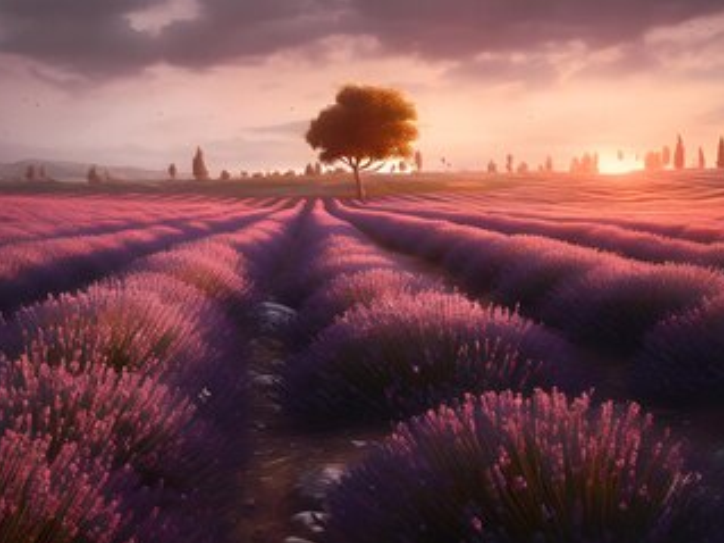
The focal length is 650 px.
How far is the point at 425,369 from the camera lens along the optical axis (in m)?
3.61

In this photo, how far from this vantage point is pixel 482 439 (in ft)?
6.82

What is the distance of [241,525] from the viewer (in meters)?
2.54

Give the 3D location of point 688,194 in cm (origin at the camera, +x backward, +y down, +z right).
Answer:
(-4468, -517, 2170)

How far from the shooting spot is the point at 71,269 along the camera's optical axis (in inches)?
343

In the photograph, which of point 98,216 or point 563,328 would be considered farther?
point 98,216

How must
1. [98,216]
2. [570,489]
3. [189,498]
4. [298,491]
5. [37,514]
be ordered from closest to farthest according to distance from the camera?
[37,514], [570,489], [189,498], [298,491], [98,216]

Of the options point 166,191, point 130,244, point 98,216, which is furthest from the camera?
point 166,191

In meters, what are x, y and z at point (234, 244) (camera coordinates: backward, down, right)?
(-12.68, -0.54, -2.51)

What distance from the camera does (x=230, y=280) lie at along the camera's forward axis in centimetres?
747

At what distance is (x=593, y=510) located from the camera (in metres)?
1.76

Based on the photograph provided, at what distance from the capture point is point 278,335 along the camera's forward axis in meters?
6.37

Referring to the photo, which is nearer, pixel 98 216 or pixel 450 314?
pixel 450 314

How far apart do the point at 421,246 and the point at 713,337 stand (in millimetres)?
11702

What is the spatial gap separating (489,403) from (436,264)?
1150 centimetres

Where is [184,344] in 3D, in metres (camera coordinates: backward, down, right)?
(-3.81, 0.43, -1.05)

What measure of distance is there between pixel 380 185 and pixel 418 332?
74928 millimetres

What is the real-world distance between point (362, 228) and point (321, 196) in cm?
4147

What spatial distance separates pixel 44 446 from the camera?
1679 mm

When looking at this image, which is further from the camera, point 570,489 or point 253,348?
point 253,348

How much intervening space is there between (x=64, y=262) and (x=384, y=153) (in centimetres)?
4687

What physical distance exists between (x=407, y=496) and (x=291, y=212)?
122ft

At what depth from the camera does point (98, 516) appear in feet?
5.20
